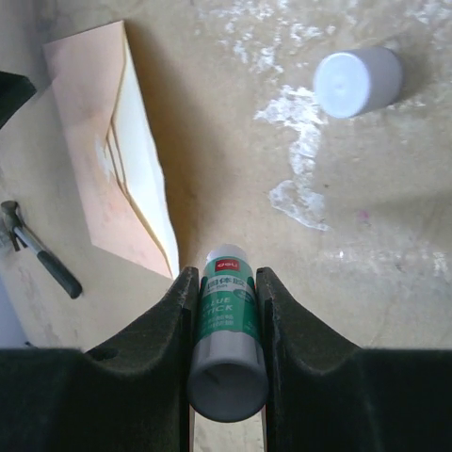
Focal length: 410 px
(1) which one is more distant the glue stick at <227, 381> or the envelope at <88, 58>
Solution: The envelope.
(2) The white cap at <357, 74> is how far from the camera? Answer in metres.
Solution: 0.118 metres.
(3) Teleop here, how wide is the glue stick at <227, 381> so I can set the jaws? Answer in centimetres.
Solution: 1.7 centimetres.
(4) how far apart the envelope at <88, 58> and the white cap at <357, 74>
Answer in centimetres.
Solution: 20.2 centimetres.
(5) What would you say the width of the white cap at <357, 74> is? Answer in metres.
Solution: 0.018 metres.
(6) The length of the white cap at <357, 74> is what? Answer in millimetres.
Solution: 28 millimetres.
